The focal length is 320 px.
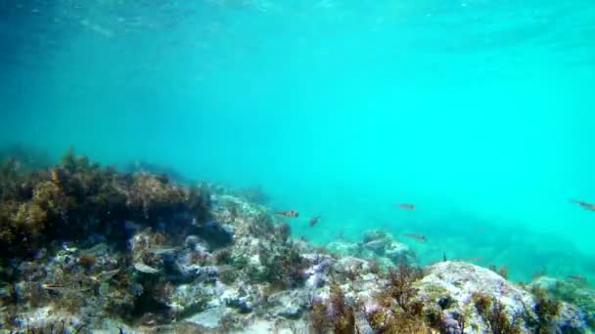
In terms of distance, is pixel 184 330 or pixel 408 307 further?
pixel 184 330

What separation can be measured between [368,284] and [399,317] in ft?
7.18

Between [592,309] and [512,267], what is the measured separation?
39.5 feet

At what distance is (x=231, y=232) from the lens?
8609mm

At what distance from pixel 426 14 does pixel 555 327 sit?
2480cm

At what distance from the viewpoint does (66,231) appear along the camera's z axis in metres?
6.72

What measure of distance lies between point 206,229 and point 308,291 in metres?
3.49

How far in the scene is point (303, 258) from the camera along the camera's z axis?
7.36 metres

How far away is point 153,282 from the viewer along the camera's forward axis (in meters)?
5.90

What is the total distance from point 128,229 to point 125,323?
9.25 ft

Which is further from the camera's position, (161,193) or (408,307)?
(161,193)

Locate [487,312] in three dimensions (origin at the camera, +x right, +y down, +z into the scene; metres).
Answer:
(2.27, 1.74, 3.88)

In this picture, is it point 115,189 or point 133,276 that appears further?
point 115,189

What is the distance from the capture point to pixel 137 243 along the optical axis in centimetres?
686

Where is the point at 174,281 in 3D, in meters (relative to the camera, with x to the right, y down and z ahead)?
(-2.41, 2.26, 6.38)

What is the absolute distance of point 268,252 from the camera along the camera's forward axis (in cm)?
773

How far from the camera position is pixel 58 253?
619 centimetres

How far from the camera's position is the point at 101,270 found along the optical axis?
235 inches

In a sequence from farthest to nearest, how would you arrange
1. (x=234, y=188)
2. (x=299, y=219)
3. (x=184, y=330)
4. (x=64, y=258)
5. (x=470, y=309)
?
(x=234, y=188), (x=299, y=219), (x=64, y=258), (x=184, y=330), (x=470, y=309)

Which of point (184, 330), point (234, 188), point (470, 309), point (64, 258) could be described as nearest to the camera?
point (470, 309)

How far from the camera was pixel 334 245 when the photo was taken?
48.9 feet

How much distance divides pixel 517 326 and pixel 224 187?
948 inches

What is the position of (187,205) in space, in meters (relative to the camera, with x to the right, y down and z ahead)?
(-2.90, 1.02, 8.57)
